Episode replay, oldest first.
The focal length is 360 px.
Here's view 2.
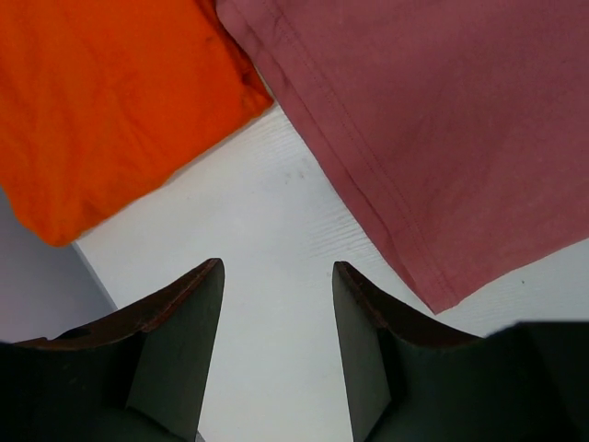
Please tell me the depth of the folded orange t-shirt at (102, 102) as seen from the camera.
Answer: About 26.1 cm
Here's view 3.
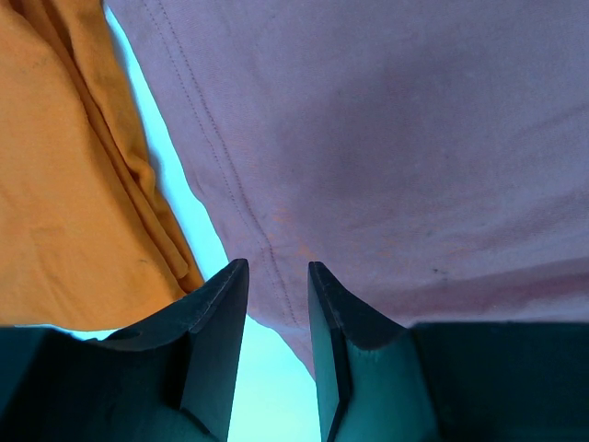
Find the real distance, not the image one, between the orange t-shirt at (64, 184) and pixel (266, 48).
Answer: About 12.7 cm
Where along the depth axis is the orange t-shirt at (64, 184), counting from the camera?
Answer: About 18.9 cm
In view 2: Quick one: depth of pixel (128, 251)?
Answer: About 33.4 cm
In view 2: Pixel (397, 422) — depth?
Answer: About 7.2 cm
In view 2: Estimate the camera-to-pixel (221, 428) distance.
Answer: About 38.7 cm
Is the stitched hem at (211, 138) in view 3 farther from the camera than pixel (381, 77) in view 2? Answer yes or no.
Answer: No
